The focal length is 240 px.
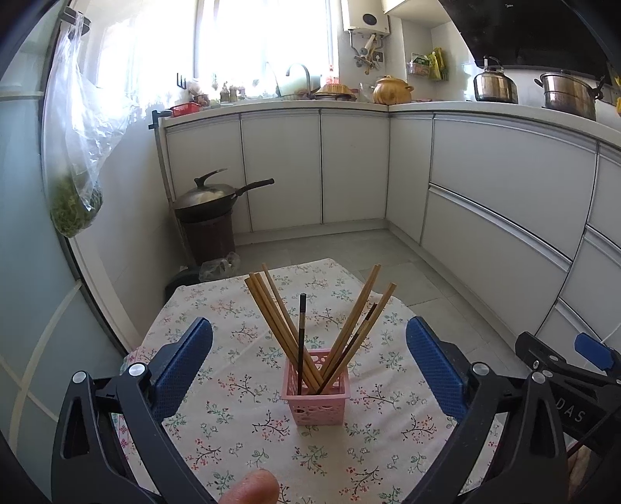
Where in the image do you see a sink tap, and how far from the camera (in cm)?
(308, 80), 127.9 cm

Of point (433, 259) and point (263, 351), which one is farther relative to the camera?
point (433, 259)

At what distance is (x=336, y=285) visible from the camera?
1.868 feet

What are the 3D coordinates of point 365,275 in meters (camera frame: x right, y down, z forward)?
(0.252, 0.100, 1.072)

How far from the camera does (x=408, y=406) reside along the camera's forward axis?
0.956 ft

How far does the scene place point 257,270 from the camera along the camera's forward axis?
44.86 inches

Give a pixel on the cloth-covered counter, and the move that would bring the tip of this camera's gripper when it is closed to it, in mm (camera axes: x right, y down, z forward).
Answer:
[217, 426], offset (-140, 225, 139)

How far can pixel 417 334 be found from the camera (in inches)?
4.01

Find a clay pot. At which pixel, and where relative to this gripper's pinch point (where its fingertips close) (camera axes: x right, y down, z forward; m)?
[392,89], offset (0.438, -0.910, 0.876)

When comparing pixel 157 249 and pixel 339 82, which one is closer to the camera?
pixel 157 249

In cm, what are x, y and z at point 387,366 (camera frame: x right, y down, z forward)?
(13.3, 19.5, 36.6)

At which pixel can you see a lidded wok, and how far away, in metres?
(211, 195), 0.912 metres

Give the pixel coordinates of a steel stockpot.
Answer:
(568, 93)

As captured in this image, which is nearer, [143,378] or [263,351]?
[143,378]

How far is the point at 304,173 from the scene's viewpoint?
1214 mm

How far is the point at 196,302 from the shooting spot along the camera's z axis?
1.695 ft

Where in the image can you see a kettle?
[494, 83]

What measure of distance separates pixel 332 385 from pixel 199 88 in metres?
1.857

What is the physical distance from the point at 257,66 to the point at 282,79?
0.358m

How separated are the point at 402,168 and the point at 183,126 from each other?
115.5 cm

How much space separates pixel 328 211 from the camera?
1.354m

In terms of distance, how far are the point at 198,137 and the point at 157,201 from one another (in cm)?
38.1

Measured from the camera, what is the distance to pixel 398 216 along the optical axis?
129.2 cm
